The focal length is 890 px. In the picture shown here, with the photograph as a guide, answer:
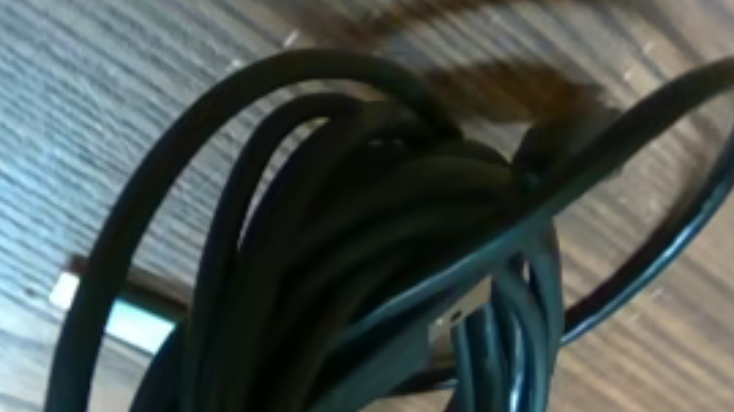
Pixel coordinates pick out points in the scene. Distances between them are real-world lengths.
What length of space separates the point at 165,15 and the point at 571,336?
0.347ft

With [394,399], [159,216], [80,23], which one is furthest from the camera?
[394,399]

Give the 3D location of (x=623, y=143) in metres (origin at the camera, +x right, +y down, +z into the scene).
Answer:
(0.041, -0.010, 0.155)

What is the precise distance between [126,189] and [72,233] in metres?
0.027

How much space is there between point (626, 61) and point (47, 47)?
9.9 centimetres

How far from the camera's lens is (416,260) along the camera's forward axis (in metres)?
0.130

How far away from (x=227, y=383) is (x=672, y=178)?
108 millimetres

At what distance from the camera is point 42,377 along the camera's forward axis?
18.6cm

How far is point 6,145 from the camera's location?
0.510ft

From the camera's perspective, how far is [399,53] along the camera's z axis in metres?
0.157

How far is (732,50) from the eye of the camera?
165 millimetres

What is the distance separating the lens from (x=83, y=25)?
0.479 ft

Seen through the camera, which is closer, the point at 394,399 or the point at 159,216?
the point at 159,216

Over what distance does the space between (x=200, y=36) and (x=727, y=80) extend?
8.9 centimetres

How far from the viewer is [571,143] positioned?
0.161 metres

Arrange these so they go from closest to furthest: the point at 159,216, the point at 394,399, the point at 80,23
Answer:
the point at 80,23, the point at 159,216, the point at 394,399

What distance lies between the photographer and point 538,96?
0.541 ft

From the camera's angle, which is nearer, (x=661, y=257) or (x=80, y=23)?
(x=80, y=23)

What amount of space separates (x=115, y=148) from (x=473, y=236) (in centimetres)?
6.7

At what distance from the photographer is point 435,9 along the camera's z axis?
6.05 inches

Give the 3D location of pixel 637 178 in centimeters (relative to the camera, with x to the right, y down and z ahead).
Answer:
(4.9, -0.5, 17.7)

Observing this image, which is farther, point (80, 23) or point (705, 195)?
point (705, 195)

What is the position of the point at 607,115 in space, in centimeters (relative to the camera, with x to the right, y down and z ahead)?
(4.1, -1.5, 16.5)
